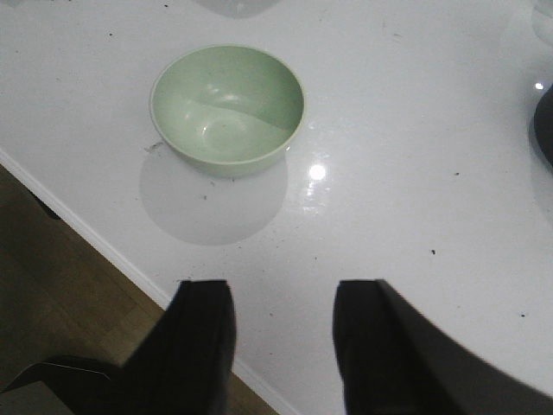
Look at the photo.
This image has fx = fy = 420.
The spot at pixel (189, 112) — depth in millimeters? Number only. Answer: 405
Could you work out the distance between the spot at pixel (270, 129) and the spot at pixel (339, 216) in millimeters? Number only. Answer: 109
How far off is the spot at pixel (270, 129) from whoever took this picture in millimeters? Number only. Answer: 416
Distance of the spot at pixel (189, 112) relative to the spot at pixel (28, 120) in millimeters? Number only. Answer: 159
